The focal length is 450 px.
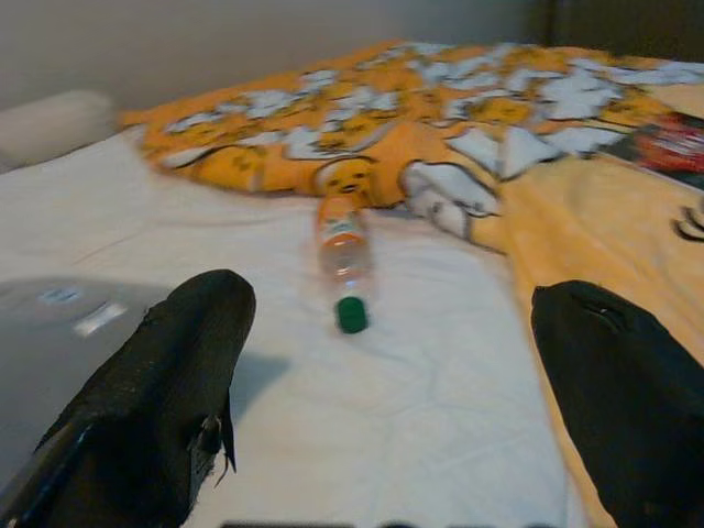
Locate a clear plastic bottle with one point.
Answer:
[342,263]

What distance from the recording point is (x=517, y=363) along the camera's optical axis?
357 millimetres

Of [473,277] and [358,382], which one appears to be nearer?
[358,382]

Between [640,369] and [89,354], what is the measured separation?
28.8 centimetres

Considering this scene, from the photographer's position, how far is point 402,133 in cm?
56.2

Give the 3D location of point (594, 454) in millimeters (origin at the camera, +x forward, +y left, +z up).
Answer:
(77, -41, -33)

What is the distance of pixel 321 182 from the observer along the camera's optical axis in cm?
59.5

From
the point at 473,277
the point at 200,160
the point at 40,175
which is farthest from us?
the point at 40,175

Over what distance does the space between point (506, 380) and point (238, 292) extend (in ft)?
0.988

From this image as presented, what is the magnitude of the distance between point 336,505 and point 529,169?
373mm

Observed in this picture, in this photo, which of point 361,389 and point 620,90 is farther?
point 620,90

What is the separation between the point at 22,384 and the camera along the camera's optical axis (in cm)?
24.5

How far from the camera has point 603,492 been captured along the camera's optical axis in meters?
0.075

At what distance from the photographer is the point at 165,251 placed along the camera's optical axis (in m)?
0.587

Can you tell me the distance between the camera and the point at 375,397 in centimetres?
35.3

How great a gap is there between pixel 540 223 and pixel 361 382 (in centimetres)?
22.1

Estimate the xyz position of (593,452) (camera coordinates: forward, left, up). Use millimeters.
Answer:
(78, -41, -33)

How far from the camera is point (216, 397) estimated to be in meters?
0.080
